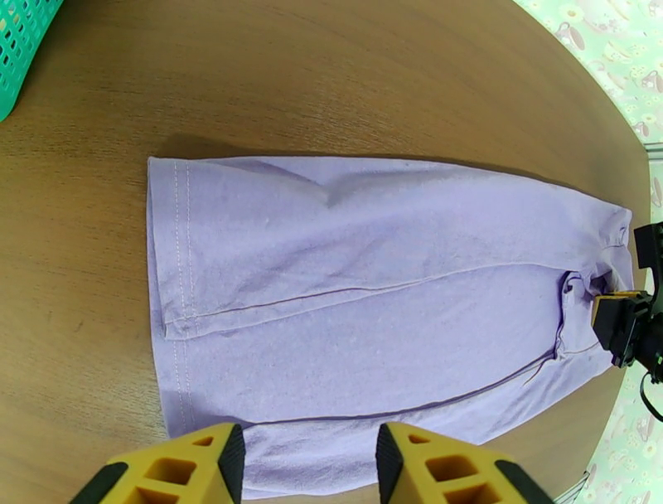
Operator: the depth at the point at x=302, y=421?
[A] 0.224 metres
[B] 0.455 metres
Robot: A
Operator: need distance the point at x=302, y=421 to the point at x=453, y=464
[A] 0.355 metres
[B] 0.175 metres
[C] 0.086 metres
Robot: B
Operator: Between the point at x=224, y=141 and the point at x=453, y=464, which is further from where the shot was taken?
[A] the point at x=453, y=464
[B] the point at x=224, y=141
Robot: B
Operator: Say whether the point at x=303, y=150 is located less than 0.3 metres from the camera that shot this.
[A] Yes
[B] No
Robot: A
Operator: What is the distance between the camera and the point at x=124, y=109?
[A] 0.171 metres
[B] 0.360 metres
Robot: A
